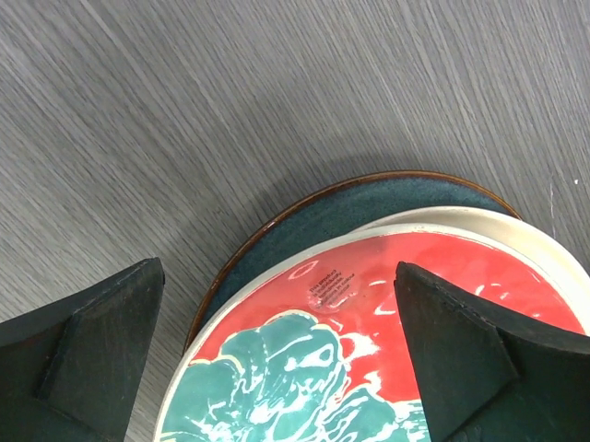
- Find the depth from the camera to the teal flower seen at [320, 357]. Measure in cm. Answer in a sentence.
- Measured from the camera, the teal flower seen at [320, 357] is 17.9cm away.
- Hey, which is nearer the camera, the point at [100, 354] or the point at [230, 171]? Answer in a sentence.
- Depth-wise, of the point at [100, 354] and the point at [230, 171], the nearer is the point at [100, 354].
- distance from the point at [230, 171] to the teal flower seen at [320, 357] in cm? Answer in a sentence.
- Measured in 3D, the distance from the point at [230, 171] to the teal flower seen at [320, 357] is 9.5cm.
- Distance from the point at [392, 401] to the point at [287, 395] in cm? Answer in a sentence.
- The distance from the point at [287, 395] to the point at [392, 401] is 5.2cm.
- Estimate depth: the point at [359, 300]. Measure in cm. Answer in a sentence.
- The range from the camera to the point at [359, 300] is 17.5cm.
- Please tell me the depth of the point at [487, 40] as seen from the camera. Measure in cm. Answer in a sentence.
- Along the camera's viewing axis, the point at [487, 40] is 21.1cm out.
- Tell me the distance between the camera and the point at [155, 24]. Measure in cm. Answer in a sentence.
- The range from the camera to the point at [155, 24] is 16.6cm.
